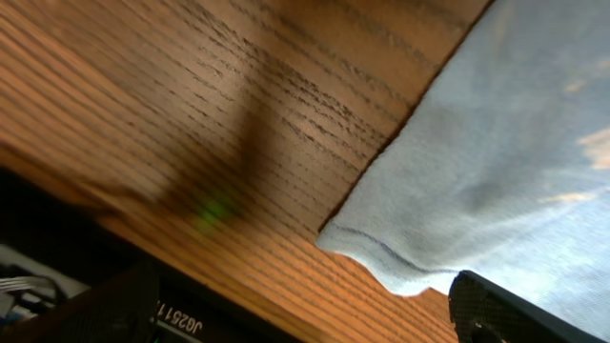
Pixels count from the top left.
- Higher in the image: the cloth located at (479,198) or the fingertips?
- The cloth located at (479,198)
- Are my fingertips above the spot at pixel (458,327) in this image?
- Yes
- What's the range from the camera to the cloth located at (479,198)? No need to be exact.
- 11cm
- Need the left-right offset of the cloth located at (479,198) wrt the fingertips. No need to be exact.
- Right 6cm
